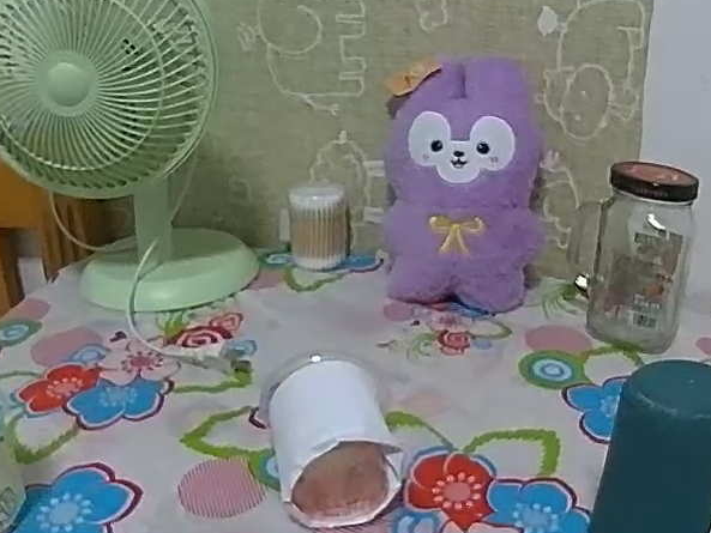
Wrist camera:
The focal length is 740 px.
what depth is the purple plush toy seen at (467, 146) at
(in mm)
Around 588 millimeters.
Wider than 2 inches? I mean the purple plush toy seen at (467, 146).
Yes.
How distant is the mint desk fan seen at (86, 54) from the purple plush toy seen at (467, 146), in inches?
Around 12.4 inches.
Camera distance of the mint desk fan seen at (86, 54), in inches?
Around 19.5 inches.
